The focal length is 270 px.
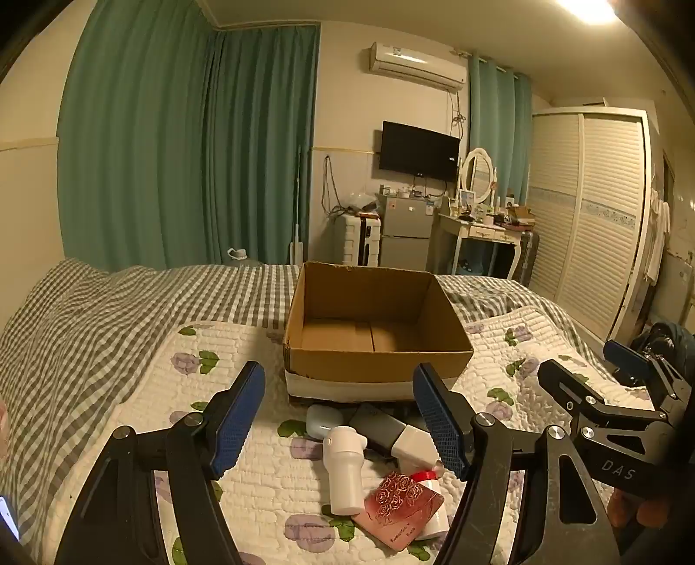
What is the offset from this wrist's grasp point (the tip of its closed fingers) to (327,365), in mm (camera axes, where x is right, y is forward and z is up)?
(-10, 140, -35)

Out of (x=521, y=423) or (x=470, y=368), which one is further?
(x=470, y=368)

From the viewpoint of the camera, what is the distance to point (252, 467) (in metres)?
0.227

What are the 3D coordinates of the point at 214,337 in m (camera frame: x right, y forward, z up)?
(-0.192, 0.386, -0.062)

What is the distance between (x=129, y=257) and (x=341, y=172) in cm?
170.3

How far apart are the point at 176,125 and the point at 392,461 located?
1990 mm

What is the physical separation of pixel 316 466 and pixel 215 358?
0.210 metres

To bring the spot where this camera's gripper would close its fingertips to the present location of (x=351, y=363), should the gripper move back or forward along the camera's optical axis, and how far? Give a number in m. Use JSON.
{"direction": "forward", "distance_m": 0.139}

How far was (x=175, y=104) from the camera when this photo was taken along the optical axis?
3.776 ft

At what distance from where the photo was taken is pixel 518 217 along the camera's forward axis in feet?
6.367

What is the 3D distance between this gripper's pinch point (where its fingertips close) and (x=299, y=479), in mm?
186

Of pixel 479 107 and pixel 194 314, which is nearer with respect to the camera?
pixel 194 314

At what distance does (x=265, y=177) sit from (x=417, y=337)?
2033mm

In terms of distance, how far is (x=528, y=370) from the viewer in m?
0.349

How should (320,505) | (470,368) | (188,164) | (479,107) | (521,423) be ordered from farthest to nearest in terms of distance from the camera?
(479,107) > (188,164) > (470,368) > (521,423) > (320,505)

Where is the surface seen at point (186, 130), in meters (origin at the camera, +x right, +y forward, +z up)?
(-1.088, 1.418, 1.208)

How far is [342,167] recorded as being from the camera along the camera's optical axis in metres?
2.033

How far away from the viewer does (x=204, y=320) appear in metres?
0.408

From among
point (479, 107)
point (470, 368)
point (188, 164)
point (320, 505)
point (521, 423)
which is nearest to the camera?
point (320, 505)

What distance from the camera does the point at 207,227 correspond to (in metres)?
2.068

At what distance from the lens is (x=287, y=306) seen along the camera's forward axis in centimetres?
48.6

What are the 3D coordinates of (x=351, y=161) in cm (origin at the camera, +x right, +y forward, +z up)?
(11.5, 201.7, 112.8)

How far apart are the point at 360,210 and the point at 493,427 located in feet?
6.218

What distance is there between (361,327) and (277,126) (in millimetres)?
2119

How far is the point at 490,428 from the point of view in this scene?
0.224 feet

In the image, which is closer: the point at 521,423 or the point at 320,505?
the point at 320,505

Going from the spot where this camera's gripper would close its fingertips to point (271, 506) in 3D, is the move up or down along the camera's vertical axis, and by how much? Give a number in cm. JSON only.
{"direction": "down", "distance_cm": 16.3}
